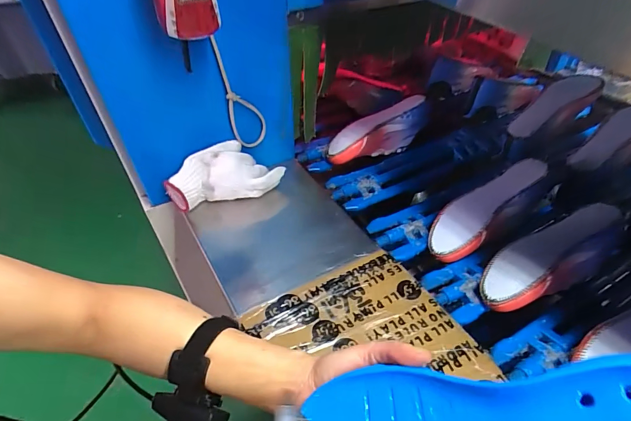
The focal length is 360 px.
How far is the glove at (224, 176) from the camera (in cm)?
60.9
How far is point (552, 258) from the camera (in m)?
0.496
